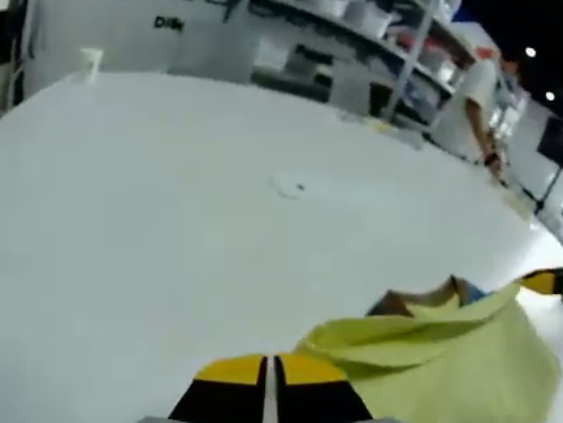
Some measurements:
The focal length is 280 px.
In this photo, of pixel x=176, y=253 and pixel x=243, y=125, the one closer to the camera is pixel x=176, y=253.
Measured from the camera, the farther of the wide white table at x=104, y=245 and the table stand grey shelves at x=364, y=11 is the table stand grey shelves.
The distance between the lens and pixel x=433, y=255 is 13 in.
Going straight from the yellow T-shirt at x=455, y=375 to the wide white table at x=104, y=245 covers 12 in.
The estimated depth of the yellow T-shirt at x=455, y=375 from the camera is 7 in.
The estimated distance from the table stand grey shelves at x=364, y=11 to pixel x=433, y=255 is 88 in.
